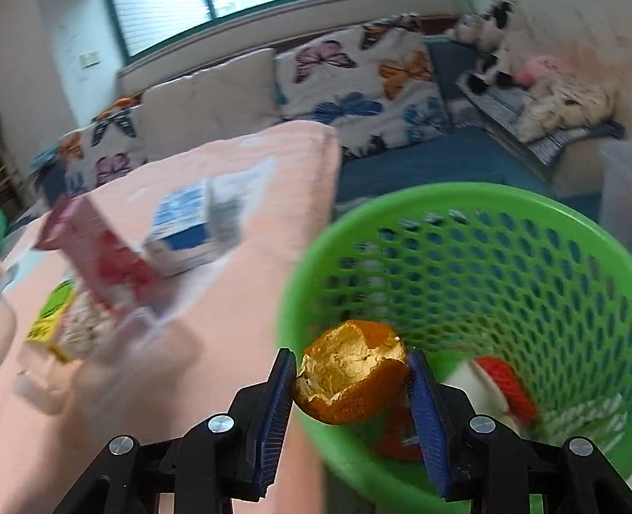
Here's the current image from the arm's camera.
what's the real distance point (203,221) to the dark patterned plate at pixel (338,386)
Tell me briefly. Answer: I don't see the dark patterned plate anywhere in the frame.
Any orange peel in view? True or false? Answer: True.
